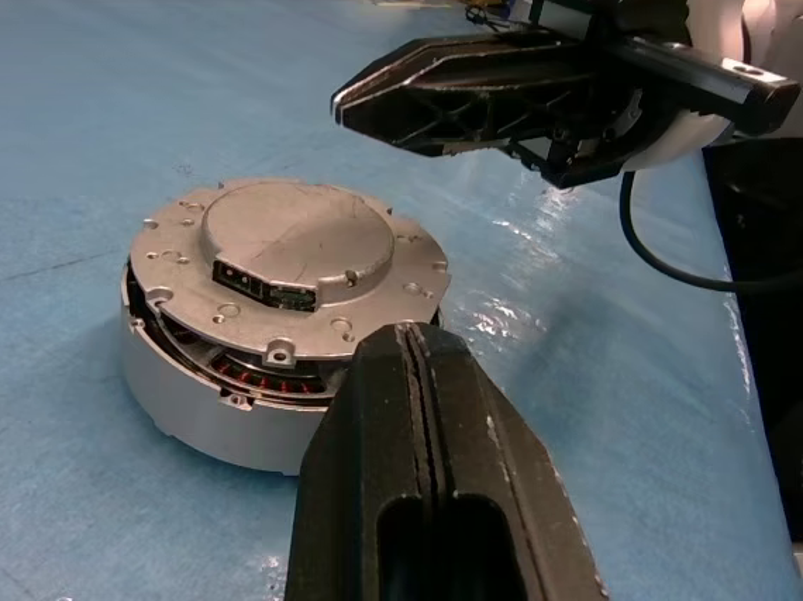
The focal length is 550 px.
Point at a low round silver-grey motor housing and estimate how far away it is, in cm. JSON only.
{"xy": [257, 283], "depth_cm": 13.4}
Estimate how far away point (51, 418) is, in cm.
14.3
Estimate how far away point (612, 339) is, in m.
0.252
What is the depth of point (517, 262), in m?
0.289
